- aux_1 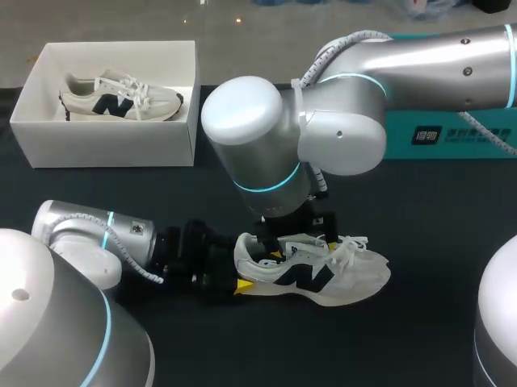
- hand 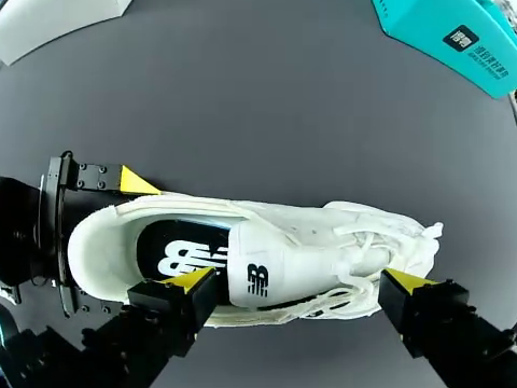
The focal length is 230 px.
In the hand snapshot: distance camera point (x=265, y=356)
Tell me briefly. Maybe 0.196 m.
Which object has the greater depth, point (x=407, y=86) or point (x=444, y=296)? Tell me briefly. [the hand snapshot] Point (x=407, y=86), by depth.
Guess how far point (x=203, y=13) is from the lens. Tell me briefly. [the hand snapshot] Roughly 0.222 m.
